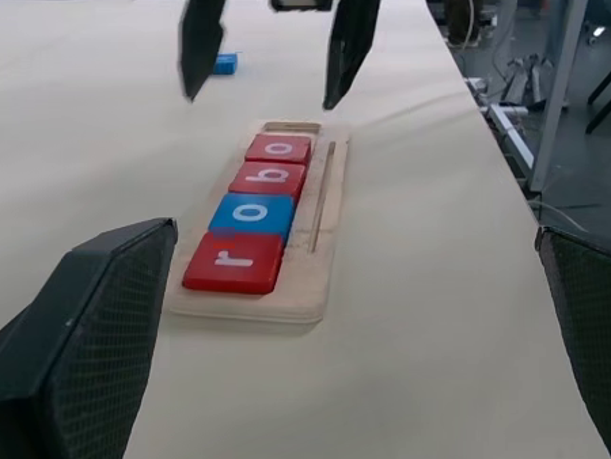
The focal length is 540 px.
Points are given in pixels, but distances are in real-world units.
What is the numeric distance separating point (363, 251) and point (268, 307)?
0.200 ft

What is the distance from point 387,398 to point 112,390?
0.321ft

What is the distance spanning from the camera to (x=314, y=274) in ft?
0.610

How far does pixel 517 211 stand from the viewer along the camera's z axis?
24.2cm

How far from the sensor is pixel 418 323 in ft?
0.599

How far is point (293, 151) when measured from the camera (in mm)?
262

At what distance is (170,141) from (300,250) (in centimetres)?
14.5

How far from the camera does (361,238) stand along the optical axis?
22.7 centimetres

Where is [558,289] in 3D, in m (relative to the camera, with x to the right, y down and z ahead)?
(0.045, 0.011, 0.095)

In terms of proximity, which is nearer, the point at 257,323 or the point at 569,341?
the point at 569,341

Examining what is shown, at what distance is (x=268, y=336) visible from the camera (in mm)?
178

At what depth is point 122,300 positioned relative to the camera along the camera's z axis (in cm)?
7.7

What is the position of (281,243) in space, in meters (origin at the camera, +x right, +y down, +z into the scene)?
(-0.009, 0.005, 0.194)

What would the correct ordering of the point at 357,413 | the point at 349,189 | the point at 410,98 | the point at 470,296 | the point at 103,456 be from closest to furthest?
1. the point at 103,456
2. the point at 357,413
3. the point at 470,296
4. the point at 349,189
5. the point at 410,98

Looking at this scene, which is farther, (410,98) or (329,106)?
(410,98)

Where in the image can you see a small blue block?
[224, 63]

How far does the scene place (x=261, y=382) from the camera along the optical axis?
16.1cm

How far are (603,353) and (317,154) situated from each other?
0.206 meters
